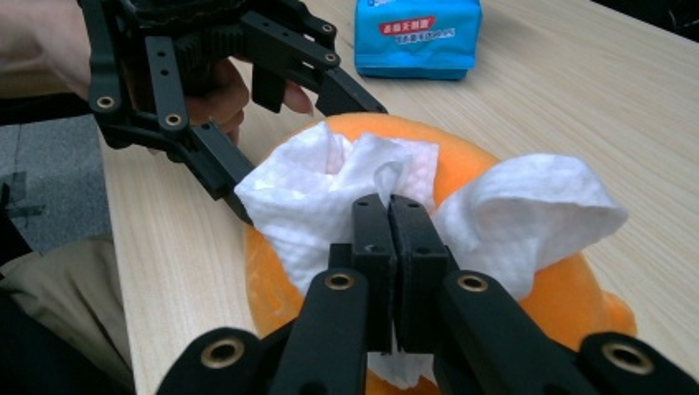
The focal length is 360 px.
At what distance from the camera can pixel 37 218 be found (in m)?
1.115

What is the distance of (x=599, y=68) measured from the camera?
36.5cm

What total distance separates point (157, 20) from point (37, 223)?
4.288ft

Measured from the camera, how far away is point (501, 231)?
0.087 m

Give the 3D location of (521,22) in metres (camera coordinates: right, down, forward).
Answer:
(0.211, -0.214, 0.435)

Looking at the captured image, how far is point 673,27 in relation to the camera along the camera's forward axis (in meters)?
1.345

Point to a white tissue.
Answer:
(330,198)

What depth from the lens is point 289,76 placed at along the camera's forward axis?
177 mm

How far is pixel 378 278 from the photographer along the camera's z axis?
74mm

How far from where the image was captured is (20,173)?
4.051ft

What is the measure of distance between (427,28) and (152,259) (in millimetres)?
286

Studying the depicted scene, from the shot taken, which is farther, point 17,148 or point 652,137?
point 17,148

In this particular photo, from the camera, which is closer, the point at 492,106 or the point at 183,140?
the point at 183,140

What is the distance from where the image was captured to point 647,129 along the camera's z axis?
11.87 inches

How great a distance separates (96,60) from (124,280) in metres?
0.134

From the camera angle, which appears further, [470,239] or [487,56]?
[487,56]

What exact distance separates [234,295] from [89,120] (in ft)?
5.259

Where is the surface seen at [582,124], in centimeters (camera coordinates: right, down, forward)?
(20.1, -6.3, 30.7)
